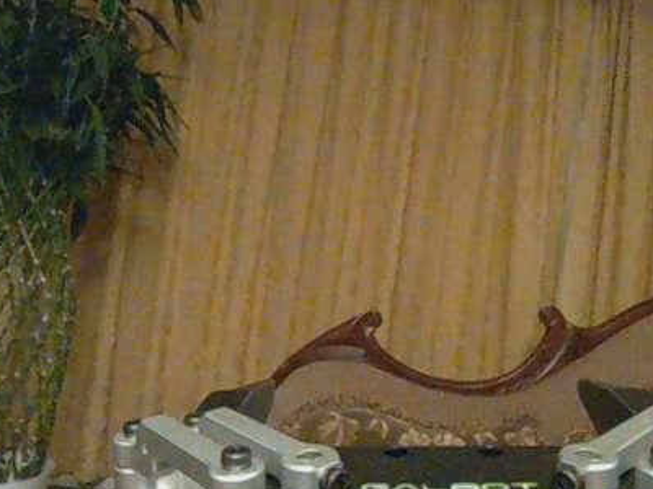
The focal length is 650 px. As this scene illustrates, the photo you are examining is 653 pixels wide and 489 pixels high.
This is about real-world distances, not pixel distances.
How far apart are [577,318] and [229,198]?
142.9 centimetres

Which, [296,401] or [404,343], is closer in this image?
[296,401]

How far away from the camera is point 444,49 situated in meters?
2.50

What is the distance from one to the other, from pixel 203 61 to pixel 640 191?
1.80 m

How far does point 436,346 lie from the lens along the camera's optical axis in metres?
2.49

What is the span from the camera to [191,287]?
256.9 centimetres

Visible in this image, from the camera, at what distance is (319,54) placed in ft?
8.33

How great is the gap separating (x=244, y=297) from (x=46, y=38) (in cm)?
115.4

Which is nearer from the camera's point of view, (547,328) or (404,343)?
(547,328)

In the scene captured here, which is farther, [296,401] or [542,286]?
[542,286]

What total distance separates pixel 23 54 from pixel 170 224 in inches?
36.07

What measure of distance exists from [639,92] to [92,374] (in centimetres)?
240.5

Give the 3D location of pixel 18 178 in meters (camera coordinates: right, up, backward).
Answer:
(-0.855, 0.185, -1.890)

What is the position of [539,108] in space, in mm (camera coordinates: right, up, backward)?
(836, 536, -2451)

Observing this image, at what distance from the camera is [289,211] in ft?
8.34

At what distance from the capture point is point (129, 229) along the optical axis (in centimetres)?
257.4

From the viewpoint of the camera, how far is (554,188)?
243.3 centimetres

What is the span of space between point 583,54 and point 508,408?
1461mm

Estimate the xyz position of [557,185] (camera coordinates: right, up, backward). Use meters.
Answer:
(0.901, 0.233, -2.432)

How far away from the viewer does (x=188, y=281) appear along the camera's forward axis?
8.427ft

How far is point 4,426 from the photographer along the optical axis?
6.419 feet
